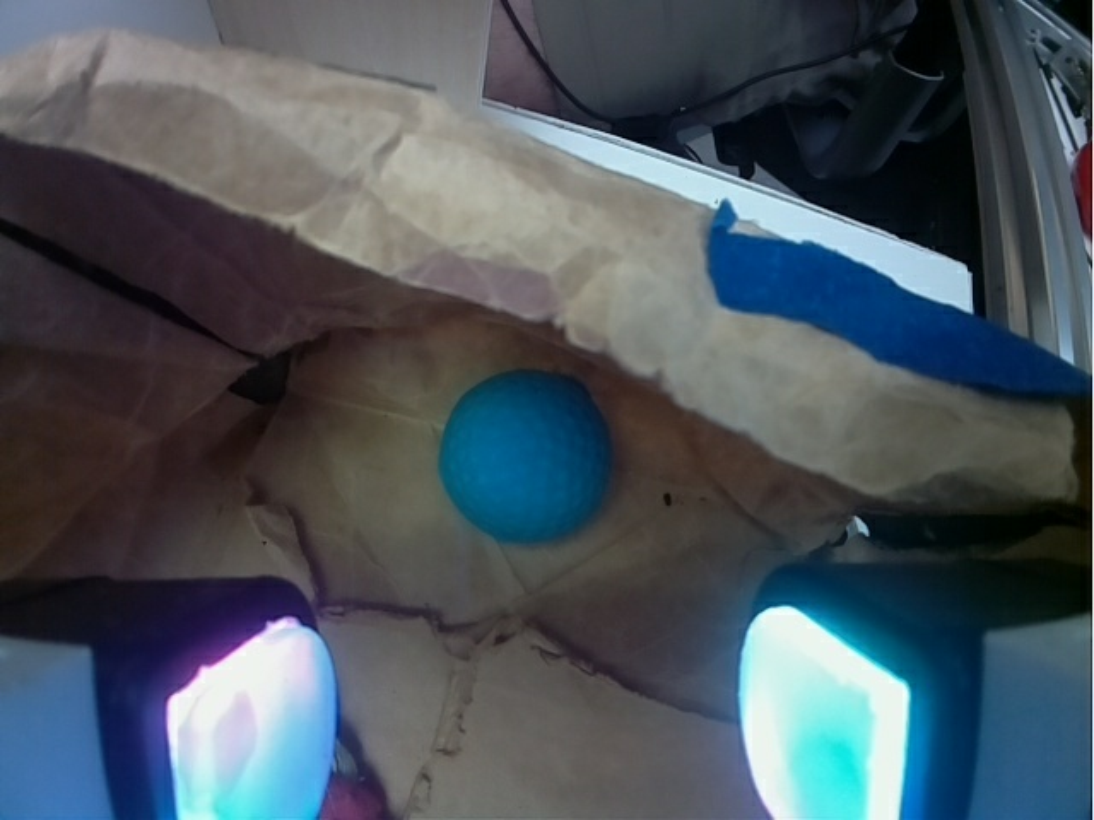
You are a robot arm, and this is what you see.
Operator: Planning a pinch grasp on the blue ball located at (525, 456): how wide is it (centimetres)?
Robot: 3.9 centimetres
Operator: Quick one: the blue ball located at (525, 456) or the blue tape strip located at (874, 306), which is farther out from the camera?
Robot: the blue ball
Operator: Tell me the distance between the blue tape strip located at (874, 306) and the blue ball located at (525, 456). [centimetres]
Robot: 7.8 centimetres
